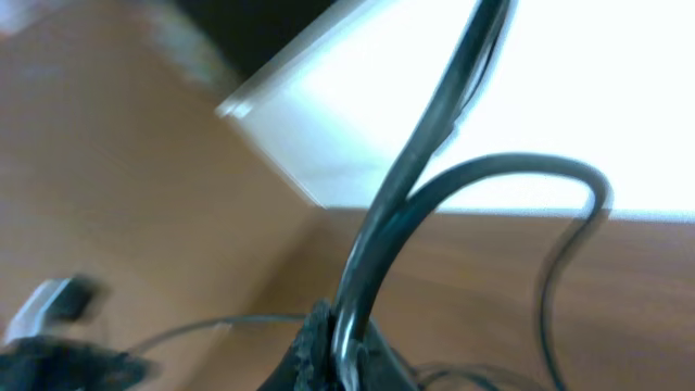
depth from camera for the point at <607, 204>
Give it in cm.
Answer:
approximately 43.7 cm
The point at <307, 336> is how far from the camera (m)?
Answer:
approximately 0.073 m
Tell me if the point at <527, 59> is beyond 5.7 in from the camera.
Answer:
yep
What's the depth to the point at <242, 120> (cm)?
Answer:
approximately 91.8 cm
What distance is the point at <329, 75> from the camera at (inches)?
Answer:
approximately 22.6 in
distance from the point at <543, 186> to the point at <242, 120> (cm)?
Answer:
approximately 71.7 cm
